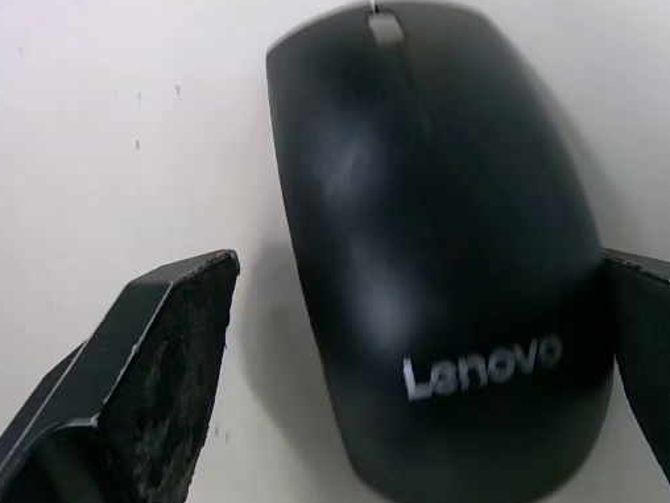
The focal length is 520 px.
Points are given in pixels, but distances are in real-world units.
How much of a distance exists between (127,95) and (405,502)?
0.344ft

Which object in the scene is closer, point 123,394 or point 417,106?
point 123,394

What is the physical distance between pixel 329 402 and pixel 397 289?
0.029m

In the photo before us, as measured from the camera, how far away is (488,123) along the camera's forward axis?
95 mm

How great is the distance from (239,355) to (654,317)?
71mm

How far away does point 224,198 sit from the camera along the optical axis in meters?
0.111

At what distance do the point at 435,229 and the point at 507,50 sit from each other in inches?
2.09

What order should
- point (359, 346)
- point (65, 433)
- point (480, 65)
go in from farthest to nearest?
point (480, 65), point (359, 346), point (65, 433)

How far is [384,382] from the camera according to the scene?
0.262 ft

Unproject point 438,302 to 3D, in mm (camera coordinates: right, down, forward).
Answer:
(16, 8, 79)

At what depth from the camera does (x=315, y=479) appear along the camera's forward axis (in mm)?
92

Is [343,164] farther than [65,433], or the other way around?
[343,164]

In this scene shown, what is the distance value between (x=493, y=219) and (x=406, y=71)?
3.5 centimetres

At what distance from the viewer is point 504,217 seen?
8.5 cm

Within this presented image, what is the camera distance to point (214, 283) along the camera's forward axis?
3.57 inches

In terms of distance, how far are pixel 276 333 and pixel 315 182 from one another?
0.030 metres

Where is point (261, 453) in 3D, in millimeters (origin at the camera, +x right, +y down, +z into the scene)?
(-13, 36, 93)

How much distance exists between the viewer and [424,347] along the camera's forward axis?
0.078 m

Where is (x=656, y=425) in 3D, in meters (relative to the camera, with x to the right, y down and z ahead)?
(0.047, 0.026, 0.073)

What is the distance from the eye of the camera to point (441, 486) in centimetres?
8.1

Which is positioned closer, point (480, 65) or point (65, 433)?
point (65, 433)

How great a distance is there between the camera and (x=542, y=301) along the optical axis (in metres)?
0.079

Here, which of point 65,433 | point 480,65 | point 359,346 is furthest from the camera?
point 480,65
